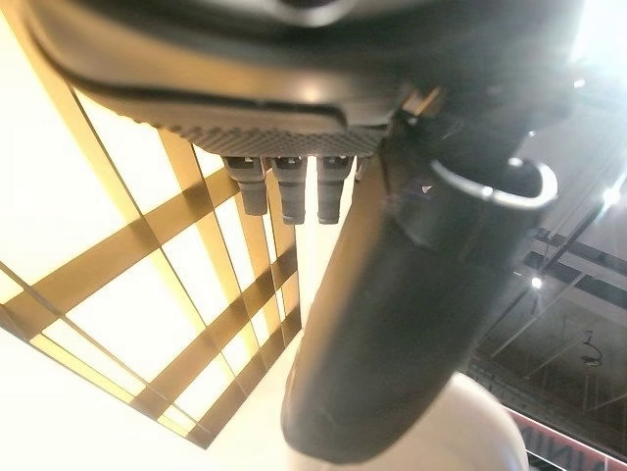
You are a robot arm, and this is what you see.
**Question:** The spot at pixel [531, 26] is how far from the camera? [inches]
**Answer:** 1.6 inches

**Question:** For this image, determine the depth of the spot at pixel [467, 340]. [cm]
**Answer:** 6.6 centimetres

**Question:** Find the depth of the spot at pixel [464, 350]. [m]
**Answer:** 0.068 metres

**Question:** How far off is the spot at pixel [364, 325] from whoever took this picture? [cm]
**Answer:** 6.4 centimetres

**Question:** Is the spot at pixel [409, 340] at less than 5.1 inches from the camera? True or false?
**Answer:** true

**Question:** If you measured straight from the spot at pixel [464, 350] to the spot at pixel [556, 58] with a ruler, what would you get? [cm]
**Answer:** 5.7 centimetres

